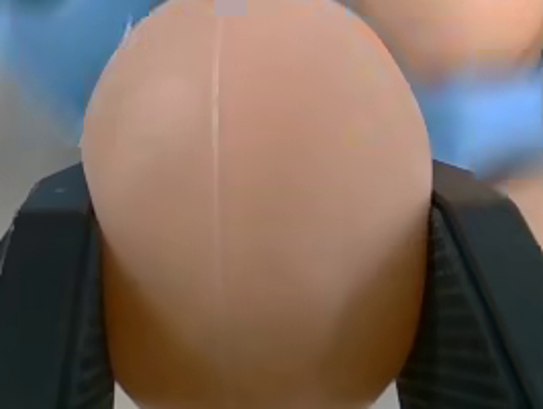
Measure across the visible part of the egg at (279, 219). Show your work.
Physical span: about 3.0 cm
Endpoints: (99, 219), (425, 219)
Apparent span = 425 - 99 = 326 px
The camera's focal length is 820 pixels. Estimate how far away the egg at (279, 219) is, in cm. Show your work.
Depth = focal length * physical span / apparent span = 820 * 3.0 / 326 = 7.5 cm
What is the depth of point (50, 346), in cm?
6.1
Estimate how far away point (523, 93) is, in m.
0.140
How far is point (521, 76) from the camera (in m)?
0.143
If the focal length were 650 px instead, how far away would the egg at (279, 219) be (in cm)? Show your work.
Depth = focal length * physical span / apparent span = 650 * 3.0 / 326 = 6.0 cm
